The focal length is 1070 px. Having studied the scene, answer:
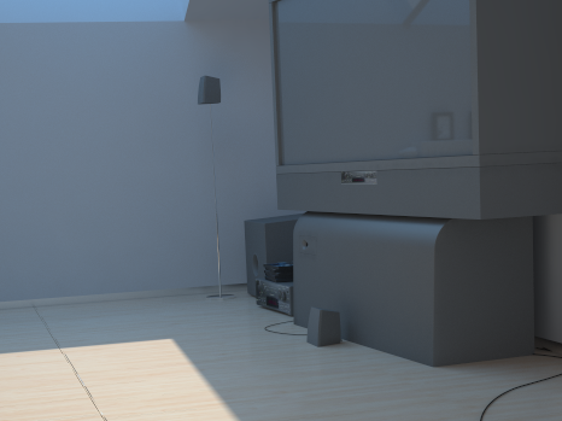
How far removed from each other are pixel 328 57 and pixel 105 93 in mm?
1884

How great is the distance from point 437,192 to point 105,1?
295 cm

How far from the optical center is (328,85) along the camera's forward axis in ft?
14.2

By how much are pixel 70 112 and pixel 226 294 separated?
1.29 m

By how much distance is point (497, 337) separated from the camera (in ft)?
11.9

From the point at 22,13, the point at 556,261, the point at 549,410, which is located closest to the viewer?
the point at 549,410

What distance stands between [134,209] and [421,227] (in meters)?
2.57

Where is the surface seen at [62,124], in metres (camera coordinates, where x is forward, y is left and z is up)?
(5.76, 1.17, 0.46)

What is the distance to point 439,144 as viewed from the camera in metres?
3.56

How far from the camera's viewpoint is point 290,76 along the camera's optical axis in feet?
15.4

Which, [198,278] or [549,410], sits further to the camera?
[198,278]

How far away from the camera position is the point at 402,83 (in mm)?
3772

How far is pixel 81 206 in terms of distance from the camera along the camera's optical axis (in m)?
5.80

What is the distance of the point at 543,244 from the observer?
3760 millimetres

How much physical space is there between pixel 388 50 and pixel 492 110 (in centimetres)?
64

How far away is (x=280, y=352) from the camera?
3.95 meters

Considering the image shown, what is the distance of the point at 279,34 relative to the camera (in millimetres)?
4791

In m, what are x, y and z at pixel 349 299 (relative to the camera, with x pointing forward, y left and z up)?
(4.14, -0.26, -0.35)

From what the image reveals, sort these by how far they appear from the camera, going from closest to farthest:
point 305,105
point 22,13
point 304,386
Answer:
1. point 304,386
2. point 305,105
3. point 22,13

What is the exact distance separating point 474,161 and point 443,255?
37cm

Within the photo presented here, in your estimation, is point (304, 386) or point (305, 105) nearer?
point (304, 386)

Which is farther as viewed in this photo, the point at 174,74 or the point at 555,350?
the point at 174,74

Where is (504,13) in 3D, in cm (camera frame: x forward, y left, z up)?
(333, -68, 59)
